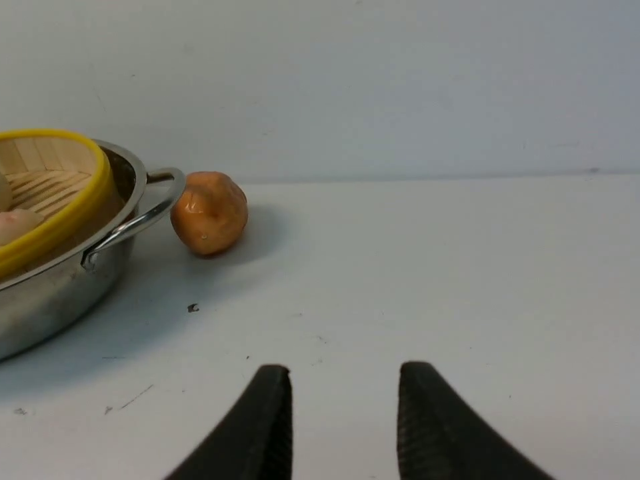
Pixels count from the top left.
Relative to the camera, the point at x=397, y=214 sits at a depth of 0.529m.
The direct distance between the point at x=414, y=159 and the point at x=397, y=214 works out to 0.078m.
In the real scene, the point at x=199, y=56 and the point at x=629, y=136 are separated by 0.392m, point to point.
